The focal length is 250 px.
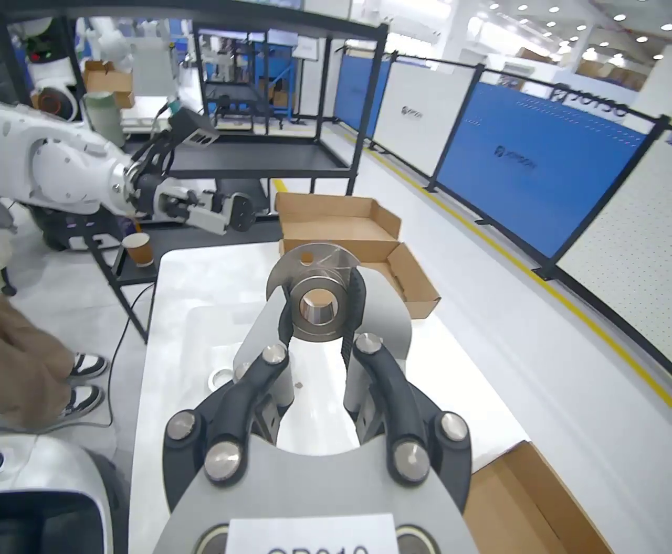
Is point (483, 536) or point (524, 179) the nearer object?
point (483, 536)

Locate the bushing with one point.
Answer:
(316, 304)

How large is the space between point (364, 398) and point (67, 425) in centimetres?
121.0

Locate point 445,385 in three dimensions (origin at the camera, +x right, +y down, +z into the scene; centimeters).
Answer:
(20.6, 19.6, 43.6)

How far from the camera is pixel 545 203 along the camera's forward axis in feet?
5.728

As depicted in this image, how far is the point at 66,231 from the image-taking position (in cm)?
125.9

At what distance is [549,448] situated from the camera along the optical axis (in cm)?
90.8

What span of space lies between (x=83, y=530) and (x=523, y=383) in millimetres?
1541

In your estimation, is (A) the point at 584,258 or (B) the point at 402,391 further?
(A) the point at 584,258

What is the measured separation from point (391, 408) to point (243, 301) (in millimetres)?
491

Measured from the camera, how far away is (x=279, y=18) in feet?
2.071

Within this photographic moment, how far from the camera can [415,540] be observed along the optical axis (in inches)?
1.85

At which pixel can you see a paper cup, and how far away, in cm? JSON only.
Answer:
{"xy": [139, 249], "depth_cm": 81.8}

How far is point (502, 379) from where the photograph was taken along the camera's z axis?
1117mm

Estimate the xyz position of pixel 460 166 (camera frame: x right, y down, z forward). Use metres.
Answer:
(1.271, -1.037, 2.349)

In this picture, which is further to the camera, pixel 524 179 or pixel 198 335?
pixel 524 179

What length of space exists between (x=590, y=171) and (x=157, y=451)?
94.99 inches

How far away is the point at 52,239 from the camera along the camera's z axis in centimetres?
127.9

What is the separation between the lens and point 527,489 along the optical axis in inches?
12.64
